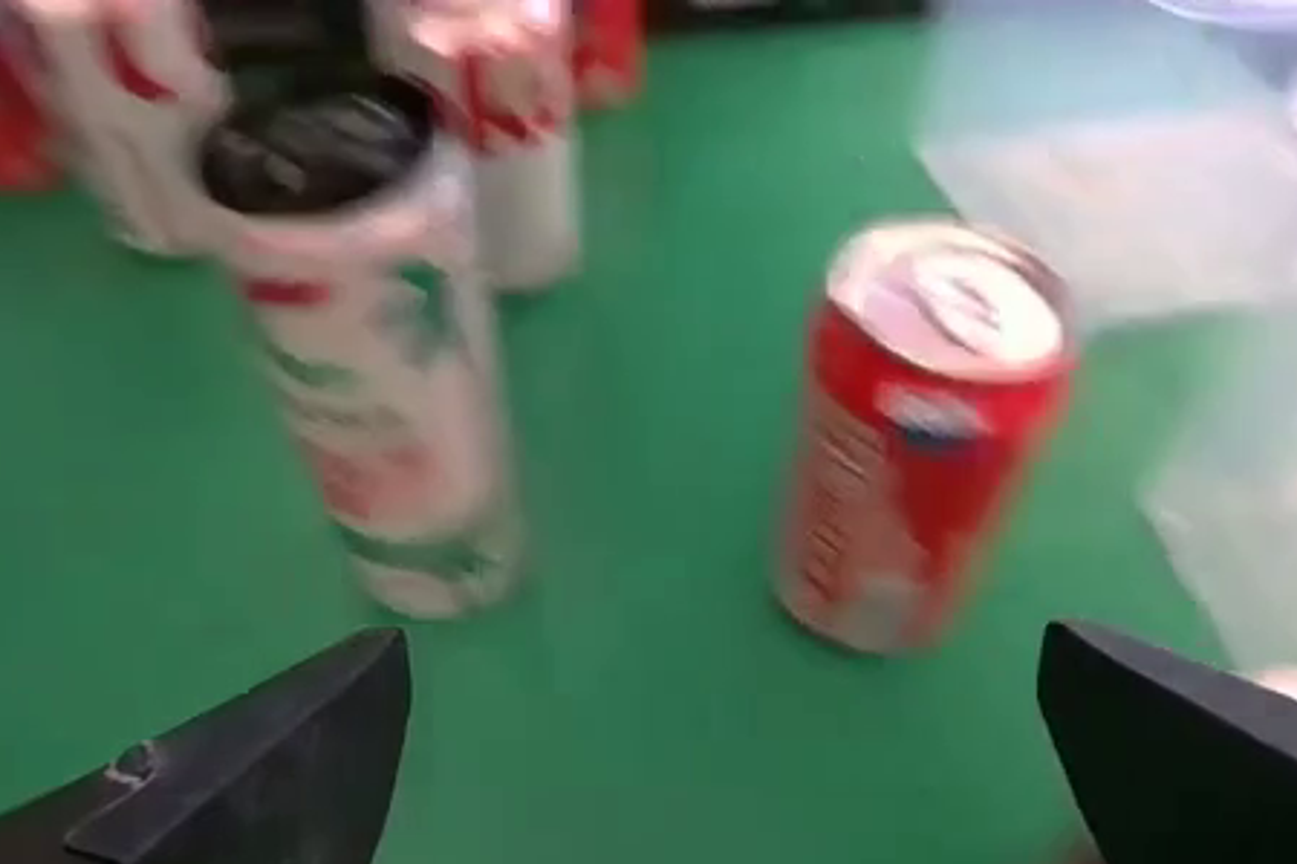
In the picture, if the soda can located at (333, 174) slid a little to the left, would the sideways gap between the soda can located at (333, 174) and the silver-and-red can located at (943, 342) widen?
Yes.
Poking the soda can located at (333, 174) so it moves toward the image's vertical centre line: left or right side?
Left.
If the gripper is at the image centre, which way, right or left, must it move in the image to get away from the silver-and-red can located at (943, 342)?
Left.
